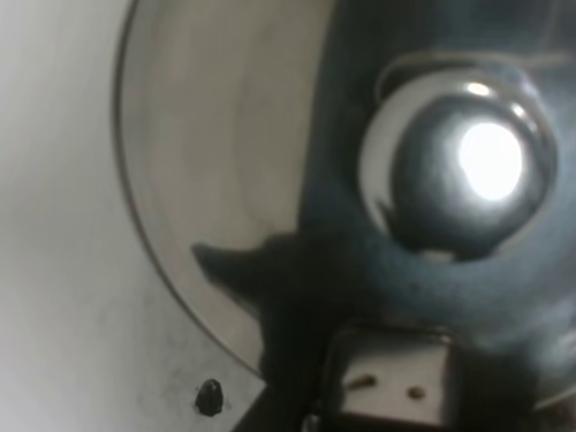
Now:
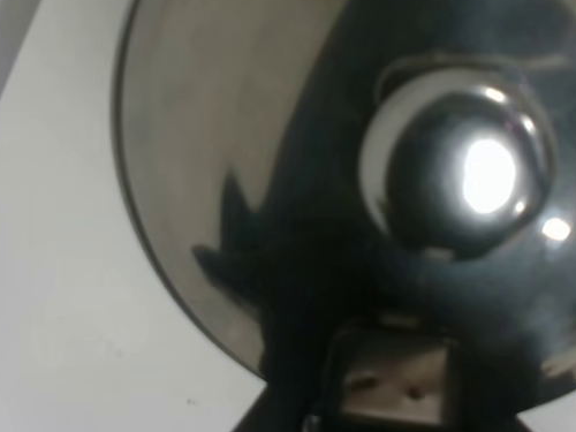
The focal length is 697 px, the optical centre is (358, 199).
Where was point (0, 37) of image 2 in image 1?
out of view
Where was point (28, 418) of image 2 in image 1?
out of view
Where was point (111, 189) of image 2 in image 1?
out of view
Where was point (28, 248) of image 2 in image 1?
out of view
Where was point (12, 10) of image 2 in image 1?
out of view
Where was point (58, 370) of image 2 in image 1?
out of view
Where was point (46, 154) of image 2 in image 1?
out of view
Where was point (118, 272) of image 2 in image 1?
out of view
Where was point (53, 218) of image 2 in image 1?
out of view
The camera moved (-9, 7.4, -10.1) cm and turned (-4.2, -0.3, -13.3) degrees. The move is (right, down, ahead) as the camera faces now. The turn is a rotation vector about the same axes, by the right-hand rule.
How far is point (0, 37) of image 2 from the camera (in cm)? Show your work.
Match in image 1: out of view, so can't triangulate
Depth ≈ 34.1 cm
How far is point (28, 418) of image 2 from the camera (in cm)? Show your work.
Match in image 1: out of view, so can't triangulate
Depth ≈ 35.4 cm
